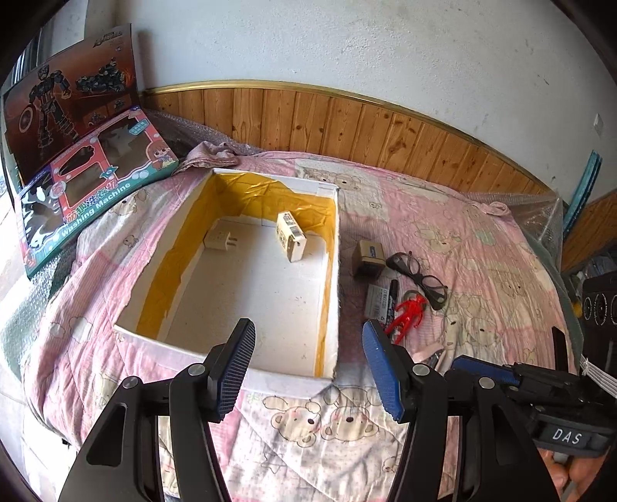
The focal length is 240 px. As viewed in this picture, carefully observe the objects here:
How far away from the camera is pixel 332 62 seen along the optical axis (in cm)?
45.6

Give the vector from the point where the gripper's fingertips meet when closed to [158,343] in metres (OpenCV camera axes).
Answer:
(-0.135, 0.039, 0.043)

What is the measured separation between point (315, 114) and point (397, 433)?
733mm

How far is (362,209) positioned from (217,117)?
50.9 centimetres

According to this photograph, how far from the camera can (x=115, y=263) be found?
34.7 cm

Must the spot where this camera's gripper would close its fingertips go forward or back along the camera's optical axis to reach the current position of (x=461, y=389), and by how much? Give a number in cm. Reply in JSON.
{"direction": "back", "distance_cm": 6.7}

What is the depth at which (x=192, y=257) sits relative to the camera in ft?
1.204

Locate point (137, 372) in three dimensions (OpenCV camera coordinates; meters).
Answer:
(-0.243, 0.157, 0.246)

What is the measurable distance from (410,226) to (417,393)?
0.541m

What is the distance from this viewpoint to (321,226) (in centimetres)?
44.5

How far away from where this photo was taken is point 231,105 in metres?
0.553

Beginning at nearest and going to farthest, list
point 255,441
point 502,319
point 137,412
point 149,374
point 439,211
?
point 137,412 < point 255,441 < point 149,374 < point 502,319 < point 439,211

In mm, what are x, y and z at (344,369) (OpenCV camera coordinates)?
(51, 151, 306)

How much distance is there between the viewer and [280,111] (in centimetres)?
57.0

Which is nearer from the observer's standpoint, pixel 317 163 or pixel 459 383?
pixel 459 383

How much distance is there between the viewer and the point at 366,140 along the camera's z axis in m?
0.621

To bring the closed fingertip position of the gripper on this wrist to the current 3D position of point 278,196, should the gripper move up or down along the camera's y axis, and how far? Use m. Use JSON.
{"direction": "up", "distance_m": 0.150}

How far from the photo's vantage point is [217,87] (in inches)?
19.93

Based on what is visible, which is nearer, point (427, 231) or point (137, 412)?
point (137, 412)

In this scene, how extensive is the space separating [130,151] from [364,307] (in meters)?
0.647

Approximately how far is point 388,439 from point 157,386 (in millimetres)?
304

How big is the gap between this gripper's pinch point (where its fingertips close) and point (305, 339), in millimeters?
213

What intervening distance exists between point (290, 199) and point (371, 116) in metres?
0.398

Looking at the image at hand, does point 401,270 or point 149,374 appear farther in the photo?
point 401,270

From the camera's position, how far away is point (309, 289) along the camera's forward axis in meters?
0.385

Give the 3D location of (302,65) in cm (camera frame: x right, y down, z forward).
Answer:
(-1.6, -51.8, 46.6)

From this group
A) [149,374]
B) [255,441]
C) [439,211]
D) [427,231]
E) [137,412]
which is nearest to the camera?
[137,412]
